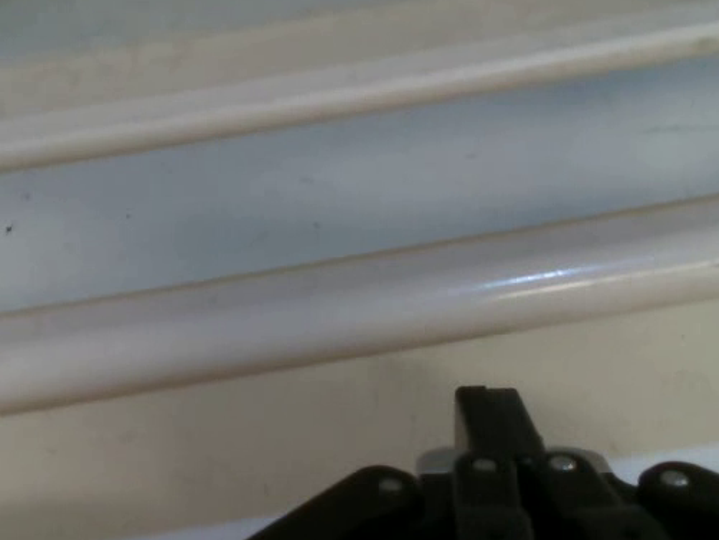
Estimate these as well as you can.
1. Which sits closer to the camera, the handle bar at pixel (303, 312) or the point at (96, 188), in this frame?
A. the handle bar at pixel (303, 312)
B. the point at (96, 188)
A
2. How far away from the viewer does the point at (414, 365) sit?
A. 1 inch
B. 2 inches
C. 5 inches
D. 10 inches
D
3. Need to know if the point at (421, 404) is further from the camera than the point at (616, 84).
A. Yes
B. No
B
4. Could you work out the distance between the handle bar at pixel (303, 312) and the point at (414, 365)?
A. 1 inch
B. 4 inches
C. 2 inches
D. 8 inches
B
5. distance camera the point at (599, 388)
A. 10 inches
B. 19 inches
A
